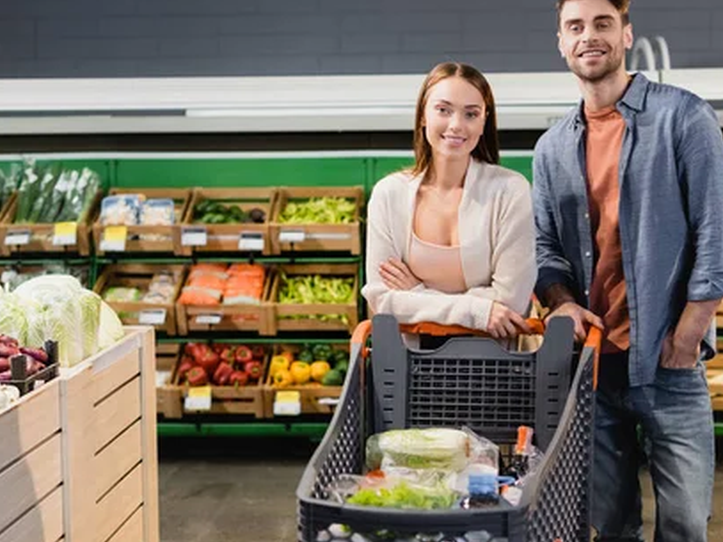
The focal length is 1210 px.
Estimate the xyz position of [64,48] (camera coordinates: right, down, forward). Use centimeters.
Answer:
(-223, -167, 917)

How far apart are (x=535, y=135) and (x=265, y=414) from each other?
210cm

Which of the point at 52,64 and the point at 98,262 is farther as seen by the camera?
the point at 52,64

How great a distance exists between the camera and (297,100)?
5856 millimetres

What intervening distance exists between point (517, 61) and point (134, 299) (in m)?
3.62

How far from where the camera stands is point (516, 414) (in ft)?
9.87

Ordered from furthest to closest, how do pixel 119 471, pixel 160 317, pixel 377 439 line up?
pixel 160 317 > pixel 119 471 > pixel 377 439

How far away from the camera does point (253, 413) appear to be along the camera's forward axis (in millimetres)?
6650

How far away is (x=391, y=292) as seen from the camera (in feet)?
10.2

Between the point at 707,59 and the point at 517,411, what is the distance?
20.9 ft

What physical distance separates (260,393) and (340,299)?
0.67 m

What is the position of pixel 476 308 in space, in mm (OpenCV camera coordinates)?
(292, 94, 3048)

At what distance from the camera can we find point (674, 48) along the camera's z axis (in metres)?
8.72

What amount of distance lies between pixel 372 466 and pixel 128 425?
4.47ft

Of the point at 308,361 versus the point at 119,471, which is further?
the point at 308,361

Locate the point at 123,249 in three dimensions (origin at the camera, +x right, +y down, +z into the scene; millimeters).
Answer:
(-1281, -115, 6575)

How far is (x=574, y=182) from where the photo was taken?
345cm

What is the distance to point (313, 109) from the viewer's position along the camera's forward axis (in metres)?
6.09

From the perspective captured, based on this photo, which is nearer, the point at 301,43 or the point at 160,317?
the point at 160,317

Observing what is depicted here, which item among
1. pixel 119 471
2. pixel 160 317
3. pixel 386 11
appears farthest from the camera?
pixel 386 11

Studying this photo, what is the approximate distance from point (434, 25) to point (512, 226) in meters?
6.01

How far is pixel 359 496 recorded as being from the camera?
2.37 meters

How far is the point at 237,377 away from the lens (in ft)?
21.8
